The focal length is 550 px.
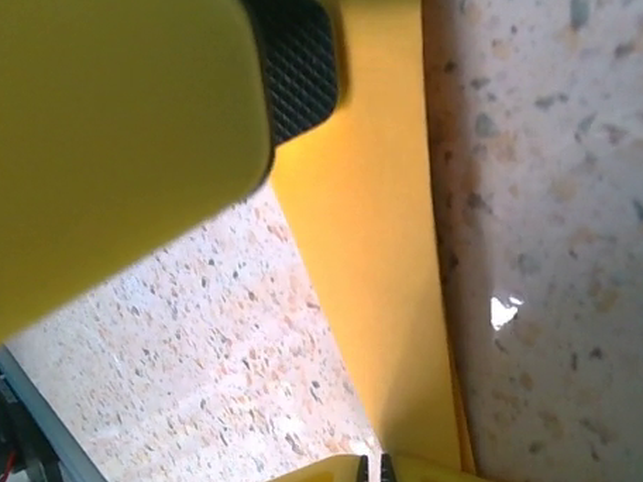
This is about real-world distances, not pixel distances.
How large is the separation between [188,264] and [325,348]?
5.1 centimetres

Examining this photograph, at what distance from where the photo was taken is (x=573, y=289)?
0.204 ft

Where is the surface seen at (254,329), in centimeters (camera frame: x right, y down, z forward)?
(-1.5, 2.0, 12.3)

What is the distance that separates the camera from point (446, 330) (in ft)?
0.251

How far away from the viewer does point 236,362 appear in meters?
0.134

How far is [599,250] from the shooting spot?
0.192 ft

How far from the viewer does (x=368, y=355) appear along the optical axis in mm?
90

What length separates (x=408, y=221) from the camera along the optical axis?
7.6cm

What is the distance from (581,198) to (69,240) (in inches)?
1.97

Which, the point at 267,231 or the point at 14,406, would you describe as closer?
the point at 267,231

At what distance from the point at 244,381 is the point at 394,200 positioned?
0.075 m

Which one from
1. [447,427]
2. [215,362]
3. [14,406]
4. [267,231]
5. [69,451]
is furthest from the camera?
[14,406]

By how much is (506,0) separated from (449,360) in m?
0.046

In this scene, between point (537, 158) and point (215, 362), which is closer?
point (537, 158)

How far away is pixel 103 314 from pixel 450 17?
0.178 meters

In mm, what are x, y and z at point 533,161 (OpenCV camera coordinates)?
(24, -9, 62)

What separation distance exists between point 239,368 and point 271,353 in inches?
0.71

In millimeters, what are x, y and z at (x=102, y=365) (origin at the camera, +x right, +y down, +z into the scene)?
(-88, 51, 227)

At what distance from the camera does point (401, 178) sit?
75 mm

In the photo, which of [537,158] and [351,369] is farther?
[351,369]

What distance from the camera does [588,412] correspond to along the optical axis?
6.4 centimetres

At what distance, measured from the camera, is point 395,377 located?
86 mm

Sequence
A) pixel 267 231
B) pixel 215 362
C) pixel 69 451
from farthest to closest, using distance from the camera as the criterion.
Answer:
pixel 69 451 > pixel 215 362 > pixel 267 231
